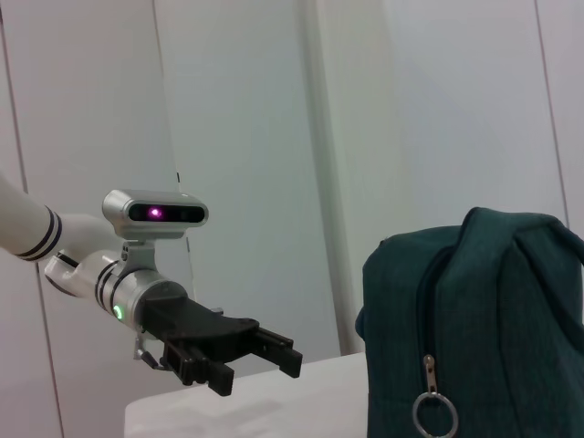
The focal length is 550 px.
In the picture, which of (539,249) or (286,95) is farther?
(286,95)

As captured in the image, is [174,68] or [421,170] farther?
[174,68]

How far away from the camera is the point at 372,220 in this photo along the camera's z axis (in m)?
1.129

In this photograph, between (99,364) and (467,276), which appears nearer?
(467,276)

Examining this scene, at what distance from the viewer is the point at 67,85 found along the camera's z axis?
3.956 ft

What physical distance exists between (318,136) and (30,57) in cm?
64.0

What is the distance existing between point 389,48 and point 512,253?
708 mm

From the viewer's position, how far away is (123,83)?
1228mm

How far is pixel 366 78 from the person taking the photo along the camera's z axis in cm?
107.0

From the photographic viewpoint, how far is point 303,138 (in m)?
1.283

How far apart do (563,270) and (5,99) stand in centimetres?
117.4

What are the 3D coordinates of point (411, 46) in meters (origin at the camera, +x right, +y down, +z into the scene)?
(0.189, -0.290, 0.923)

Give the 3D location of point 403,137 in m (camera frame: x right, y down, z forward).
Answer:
(0.187, -0.148, 0.981)

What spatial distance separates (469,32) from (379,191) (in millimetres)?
369

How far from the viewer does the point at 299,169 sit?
129.2 cm

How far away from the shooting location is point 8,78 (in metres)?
1.188

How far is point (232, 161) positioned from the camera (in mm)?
1281
